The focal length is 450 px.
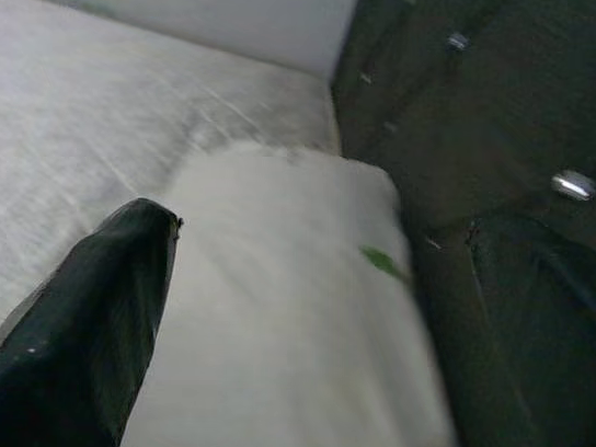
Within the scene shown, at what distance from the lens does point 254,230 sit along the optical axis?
0.47 meters

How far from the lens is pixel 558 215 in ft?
1.08

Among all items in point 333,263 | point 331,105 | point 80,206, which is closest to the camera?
point 333,263

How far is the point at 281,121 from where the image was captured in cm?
106.1

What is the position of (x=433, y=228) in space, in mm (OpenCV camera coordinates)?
(153, 5, 511)

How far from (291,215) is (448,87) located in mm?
258

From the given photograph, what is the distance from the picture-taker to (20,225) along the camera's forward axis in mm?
593

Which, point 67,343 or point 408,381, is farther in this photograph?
point 408,381

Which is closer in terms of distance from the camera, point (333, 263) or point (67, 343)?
point (67, 343)

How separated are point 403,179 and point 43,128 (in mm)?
630

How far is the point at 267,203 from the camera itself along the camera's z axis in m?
0.52

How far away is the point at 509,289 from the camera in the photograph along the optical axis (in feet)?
0.29

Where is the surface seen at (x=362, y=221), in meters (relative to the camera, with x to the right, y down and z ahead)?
(0.073, -0.002, 0.515)

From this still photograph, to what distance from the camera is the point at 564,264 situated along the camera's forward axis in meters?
0.07

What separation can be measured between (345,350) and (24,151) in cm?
63.7

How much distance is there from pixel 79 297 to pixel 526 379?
7.8cm

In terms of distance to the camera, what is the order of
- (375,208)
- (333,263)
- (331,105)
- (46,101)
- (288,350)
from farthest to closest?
(331,105) → (46,101) → (375,208) → (333,263) → (288,350)

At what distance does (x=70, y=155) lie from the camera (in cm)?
74.2

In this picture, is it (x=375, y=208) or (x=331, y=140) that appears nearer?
(x=375, y=208)

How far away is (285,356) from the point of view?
352 mm

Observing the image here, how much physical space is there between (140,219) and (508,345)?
0.08 metres

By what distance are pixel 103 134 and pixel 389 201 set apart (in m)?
0.55

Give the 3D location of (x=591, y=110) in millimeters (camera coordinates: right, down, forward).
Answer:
(210, -82, 323)
